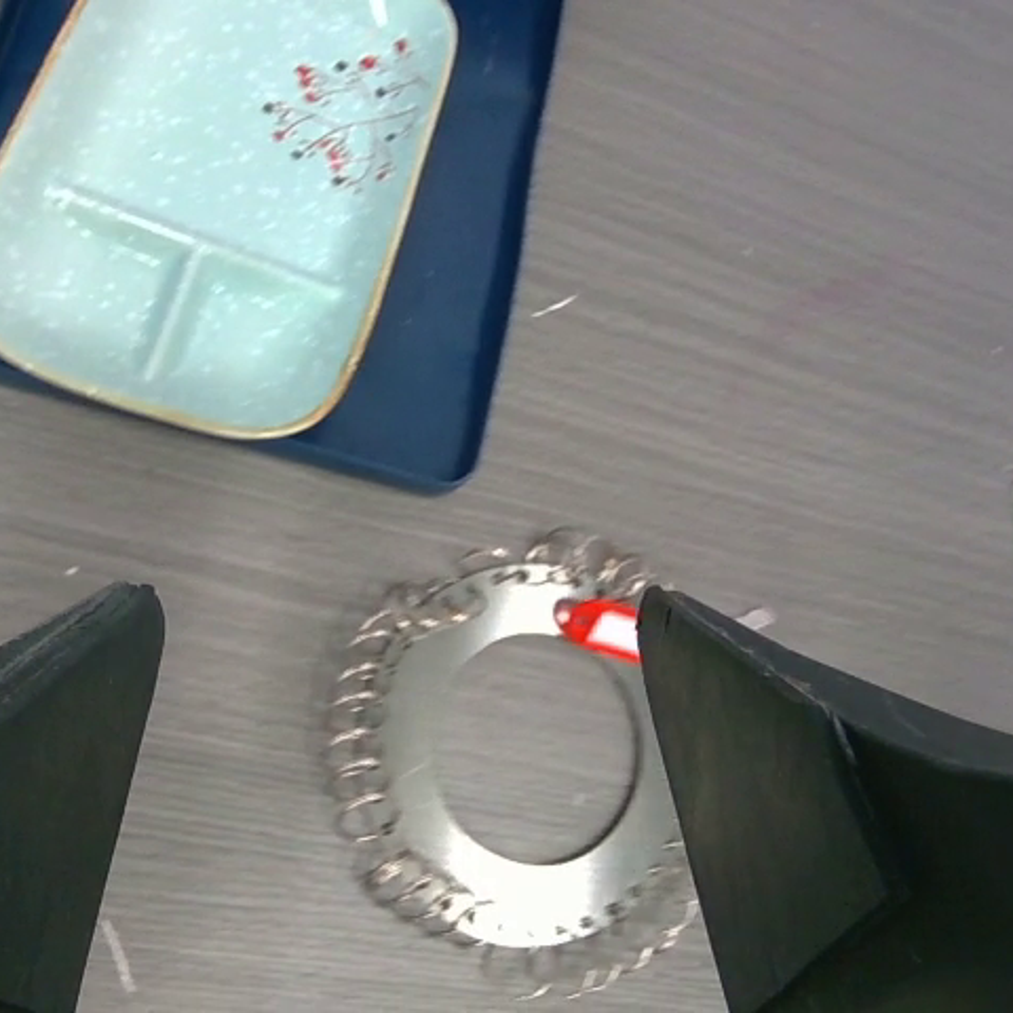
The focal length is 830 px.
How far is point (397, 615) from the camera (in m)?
0.307
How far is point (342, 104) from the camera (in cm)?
33.3
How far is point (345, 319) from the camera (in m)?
0.299
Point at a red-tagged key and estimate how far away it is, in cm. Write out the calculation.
Pixel: (600, 627)
Edges: (598, 600), (598, 653)
Span in pixels = 653 − 600 = 53 px
Actual span ≈ 2.0 cm
Distance from the camera = focal length × actual span ÷ span in pixels = 830 × 2.0 ÷ 53 = 31.3 cm
